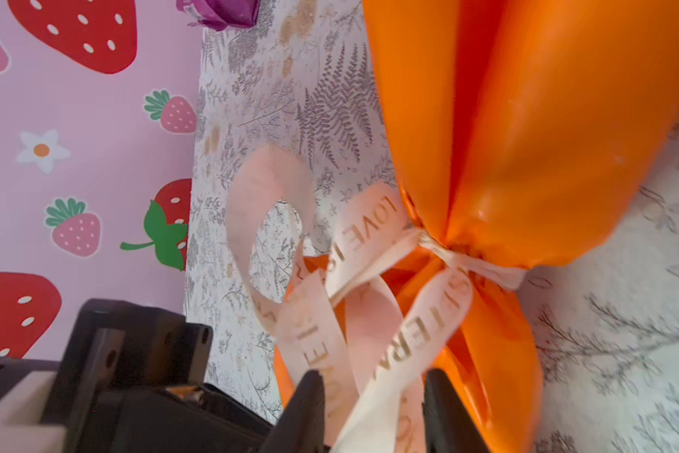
The TCP reaches the cream printed ribbon after a tool-frame translation of 2 millimetres to the left, 50 millimetres down and 21 millimetres forward.
